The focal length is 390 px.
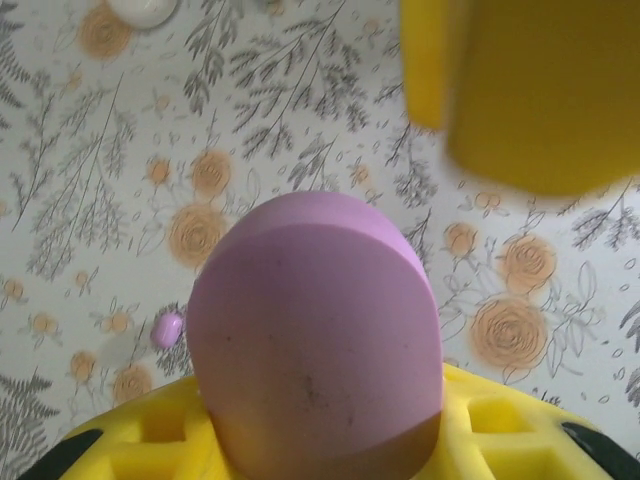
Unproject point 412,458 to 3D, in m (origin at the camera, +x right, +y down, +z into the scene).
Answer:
(0.014, 0.035, 0.062)

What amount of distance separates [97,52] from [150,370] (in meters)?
0.23

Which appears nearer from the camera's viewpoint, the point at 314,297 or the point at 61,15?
the point at 314,297

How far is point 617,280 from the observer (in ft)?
0.68

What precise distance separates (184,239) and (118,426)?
202 millimetres

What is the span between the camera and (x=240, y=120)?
0.26 m

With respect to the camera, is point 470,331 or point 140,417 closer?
point 140,417

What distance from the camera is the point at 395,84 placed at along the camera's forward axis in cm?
24.1

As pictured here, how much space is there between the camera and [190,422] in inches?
2.52

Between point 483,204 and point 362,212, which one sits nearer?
point 362,212

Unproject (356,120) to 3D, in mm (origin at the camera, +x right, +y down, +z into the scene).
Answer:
(21, -75, 242)

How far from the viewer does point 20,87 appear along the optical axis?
0.959 ft

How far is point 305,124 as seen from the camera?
0.814ft

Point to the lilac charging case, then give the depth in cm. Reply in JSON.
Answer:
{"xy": [315, 331], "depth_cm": 5.4}

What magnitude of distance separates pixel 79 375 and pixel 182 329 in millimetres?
80

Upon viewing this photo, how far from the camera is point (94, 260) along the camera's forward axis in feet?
0.86

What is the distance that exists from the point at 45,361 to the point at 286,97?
0.788ft

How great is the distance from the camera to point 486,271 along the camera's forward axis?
218 millimetres
